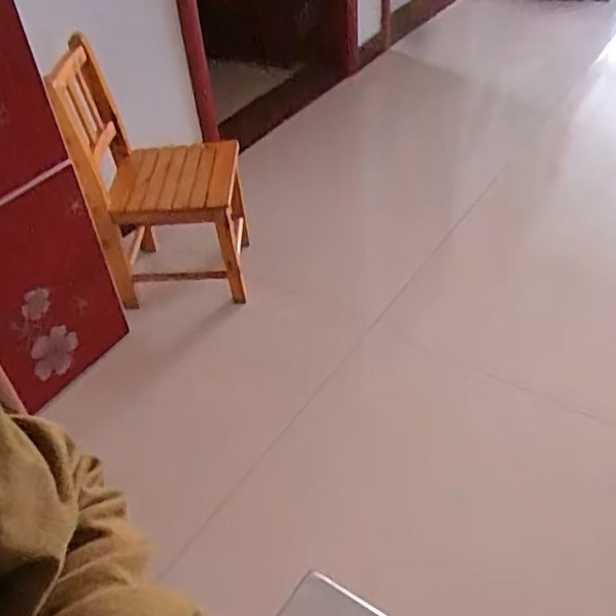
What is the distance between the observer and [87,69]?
1.306 m

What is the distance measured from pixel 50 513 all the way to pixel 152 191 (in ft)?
3.883

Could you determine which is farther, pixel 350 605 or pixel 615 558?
pixel 615 558

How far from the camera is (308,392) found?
5.468 feet

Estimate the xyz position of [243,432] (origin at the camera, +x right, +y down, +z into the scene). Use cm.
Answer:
(-17.3, 33.4, 171.3)

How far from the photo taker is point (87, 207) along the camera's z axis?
1.272 metres

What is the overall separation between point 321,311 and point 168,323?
1.396ft

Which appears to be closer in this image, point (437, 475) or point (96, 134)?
point (96, 134)

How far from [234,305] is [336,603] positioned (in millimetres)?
1260

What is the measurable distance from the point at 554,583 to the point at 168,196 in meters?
1.150

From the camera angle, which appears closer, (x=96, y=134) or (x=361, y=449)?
(x=96, y=134)

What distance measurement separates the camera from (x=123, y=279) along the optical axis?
145.7 cm

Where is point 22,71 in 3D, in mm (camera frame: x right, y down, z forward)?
(-470, -390, 1059)

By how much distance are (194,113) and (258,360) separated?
67.1 centimetres

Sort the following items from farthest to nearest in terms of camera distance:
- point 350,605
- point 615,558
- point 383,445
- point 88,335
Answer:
point 383,445 → point 88,335 → point 615,558 → point 350,605

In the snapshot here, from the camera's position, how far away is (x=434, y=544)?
1484mm

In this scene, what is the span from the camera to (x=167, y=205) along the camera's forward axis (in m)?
1.373

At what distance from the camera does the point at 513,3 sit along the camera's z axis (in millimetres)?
2408

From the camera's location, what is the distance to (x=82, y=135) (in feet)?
4.250

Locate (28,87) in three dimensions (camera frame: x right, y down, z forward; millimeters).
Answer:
(-466, -367, 1067)

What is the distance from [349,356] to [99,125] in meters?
0.796

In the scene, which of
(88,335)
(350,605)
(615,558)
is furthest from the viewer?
(88,335)

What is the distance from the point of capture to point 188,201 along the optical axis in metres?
1.388
